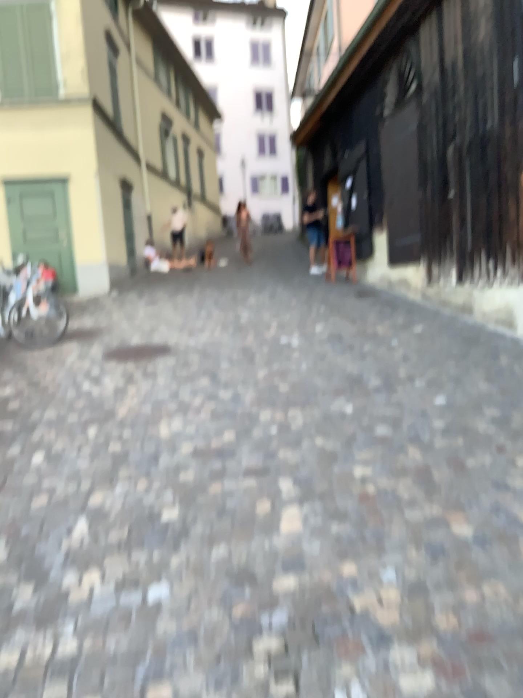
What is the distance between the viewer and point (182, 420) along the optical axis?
14.0ft

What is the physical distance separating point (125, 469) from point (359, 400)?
188 cm

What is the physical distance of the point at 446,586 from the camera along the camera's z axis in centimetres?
216

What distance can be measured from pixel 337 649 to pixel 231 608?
43 centimetres

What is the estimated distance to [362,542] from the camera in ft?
8.19

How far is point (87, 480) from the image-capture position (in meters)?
3.31

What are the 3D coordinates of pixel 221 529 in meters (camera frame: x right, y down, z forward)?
(-0.18, 0.85, 2.69)

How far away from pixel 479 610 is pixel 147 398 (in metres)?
3.32

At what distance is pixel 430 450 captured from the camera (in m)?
3.44

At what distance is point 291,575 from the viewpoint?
2291 millimetres

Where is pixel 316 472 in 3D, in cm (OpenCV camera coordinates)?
(31, 72, 325)

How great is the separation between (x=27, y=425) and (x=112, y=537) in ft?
6.40

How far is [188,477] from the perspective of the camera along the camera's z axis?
10.8ft

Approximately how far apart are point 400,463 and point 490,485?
0.50 meters

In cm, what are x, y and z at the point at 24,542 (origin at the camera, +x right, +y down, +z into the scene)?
(-107, 91, 268)

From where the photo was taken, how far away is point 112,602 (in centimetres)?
220

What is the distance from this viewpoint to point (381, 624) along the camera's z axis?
1978 mm

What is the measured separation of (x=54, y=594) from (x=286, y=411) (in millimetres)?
2319
